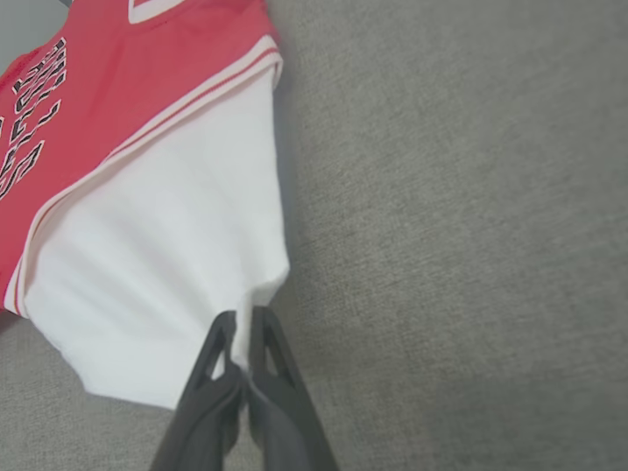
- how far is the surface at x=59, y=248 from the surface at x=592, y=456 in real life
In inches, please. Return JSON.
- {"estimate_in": 7.3}
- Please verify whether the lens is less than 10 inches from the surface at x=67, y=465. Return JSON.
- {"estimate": true}
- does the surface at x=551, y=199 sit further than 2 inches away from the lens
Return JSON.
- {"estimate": true}
